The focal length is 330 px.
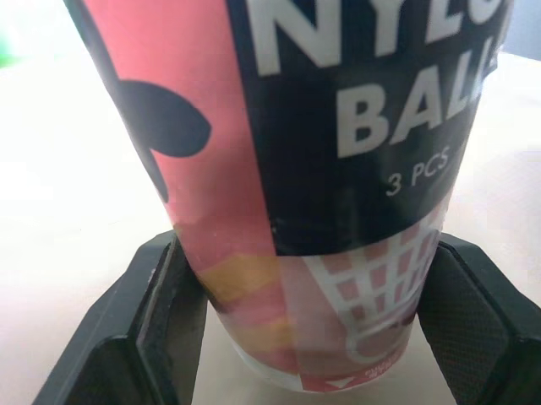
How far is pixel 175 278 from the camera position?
0.066m

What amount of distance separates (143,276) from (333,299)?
0.036 m

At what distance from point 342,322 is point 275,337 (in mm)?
15

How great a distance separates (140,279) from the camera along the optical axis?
6.3 centimetres

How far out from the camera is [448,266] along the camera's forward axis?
0.070 metres

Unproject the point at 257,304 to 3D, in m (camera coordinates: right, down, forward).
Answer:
(-0.003, 0.020, 0.064)

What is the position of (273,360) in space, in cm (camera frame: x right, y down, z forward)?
(0.0, 3.6, 7.5)

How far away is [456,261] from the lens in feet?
0.226

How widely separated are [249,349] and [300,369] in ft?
0.041

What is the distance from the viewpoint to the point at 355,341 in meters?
0.069

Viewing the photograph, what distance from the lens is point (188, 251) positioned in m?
0.064

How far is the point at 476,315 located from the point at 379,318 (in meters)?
0.018

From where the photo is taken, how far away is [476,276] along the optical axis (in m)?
0.065

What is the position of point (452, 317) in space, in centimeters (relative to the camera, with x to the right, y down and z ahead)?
(3.7, 2.4, 6.8)

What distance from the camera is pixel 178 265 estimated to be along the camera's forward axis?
0.069 meters

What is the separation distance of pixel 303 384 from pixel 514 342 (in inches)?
1.79

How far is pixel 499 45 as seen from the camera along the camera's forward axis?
56 millimetres

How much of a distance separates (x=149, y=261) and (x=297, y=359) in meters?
0.039
